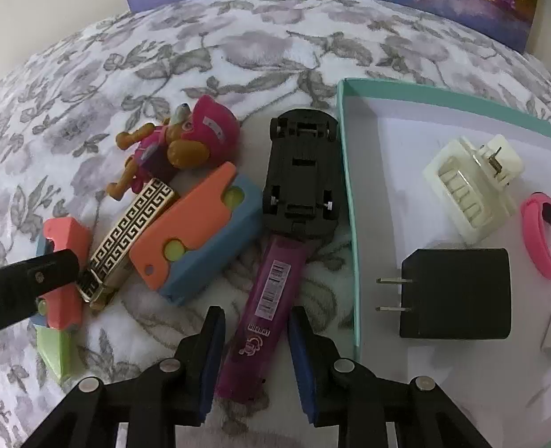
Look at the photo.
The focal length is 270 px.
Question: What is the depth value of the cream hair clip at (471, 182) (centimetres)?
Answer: 11.3 centimetres

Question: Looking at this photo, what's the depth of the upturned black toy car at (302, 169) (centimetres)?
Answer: 12.4 centimetres

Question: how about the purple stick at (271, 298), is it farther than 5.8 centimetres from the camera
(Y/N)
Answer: Y

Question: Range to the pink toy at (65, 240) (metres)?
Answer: 0.125 metres

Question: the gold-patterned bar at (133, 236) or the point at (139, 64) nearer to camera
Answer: The gold-patterned bar at (133, 236)

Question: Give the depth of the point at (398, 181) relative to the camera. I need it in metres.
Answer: 0.143 metres

